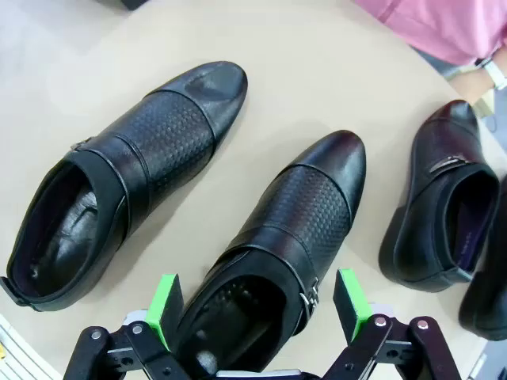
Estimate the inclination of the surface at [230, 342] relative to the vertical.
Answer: around 80 deg
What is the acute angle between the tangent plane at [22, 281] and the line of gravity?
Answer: around 31 deg
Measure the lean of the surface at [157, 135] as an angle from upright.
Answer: around 59 deg
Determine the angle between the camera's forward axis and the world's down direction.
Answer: around 13 deg
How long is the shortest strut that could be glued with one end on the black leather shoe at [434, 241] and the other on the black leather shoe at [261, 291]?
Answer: around 1.9 inches
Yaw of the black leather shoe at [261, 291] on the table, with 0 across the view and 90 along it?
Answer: around 51 deg
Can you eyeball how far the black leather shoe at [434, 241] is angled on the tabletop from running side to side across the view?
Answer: around 59 deg
